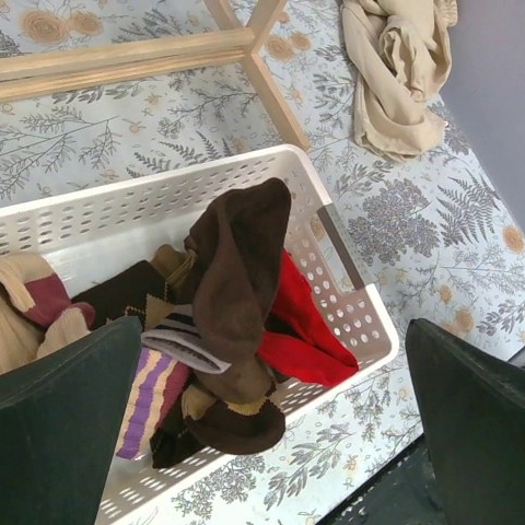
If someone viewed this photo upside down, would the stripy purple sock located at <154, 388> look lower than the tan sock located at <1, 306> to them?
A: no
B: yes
A
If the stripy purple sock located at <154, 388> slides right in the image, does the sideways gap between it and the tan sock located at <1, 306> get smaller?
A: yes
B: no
B
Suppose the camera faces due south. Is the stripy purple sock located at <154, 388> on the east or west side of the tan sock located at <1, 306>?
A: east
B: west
B
